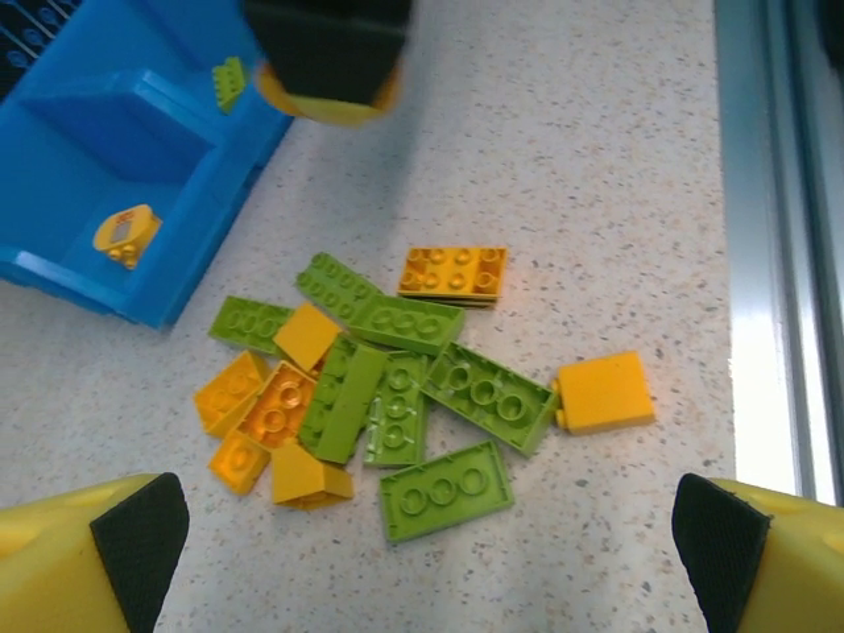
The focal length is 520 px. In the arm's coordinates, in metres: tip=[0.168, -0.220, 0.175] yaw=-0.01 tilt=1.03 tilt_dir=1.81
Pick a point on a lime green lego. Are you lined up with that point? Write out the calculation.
Lime green lego: at (397, 427)
Spot straight below the gripper: (572, 562)
Gap right in the image ≈ -0.083 m
Gap up in the image ≈ 0.067 m
Image right, in the arm's axes = (cos(yaw), sin(yaw)) = (cos(-0.01), sin(-0.01)) = (1.000, -0.010)
Image up, in the arm's axes = (-sin(yaw), cos(yaw)) = (0.010, 1.000)
Move = gap right × image right + gap up × image up = -0.083 × (1.000, -0.010) + 0.067 × (0.010, 1.000) = (-0.082, 0.068) m
Target = tip + move = (0.168, -0.220) + (-0.082, 0.068) = (0.086, -0.152) m
Distance to move = √((-0.082)² + 0.068²) = 0.107 m
Lined up (within 0.02 m)? 0.107 ≥ 0.02, so no
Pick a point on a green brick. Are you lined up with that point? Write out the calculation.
Green brick: at (441, 493)
Spot straight below the gripper: (572, 562)
Gap right in the image ≈ -0.058 m
Gap up in the image ≈ 0.031 m
Image right, in the arm's axes = (cos(yaw), sin(yaw)) = (cos(-0.01), sin(-0.01)) = (1.000, -0.010)
Image up, in the arm's axes = (-sin(yaw), cos(yaw)) = (0.010, 1.000)
Move = gap right × image right + gap up × image up = -0.058 × (1.000, -0.010) + 0.031 × (0.010, 1.000) = (-0.058, 0.032) m
Target = tip + move = (0.168, -0.220) + (-0.058, 0.032) = (0.110, -0.188) m
Distance to move = √((-0.058)² + 0.032²) = 0.066 m
Lined up (within 0.02 m)? 0.066 ≥ 0.02, so no
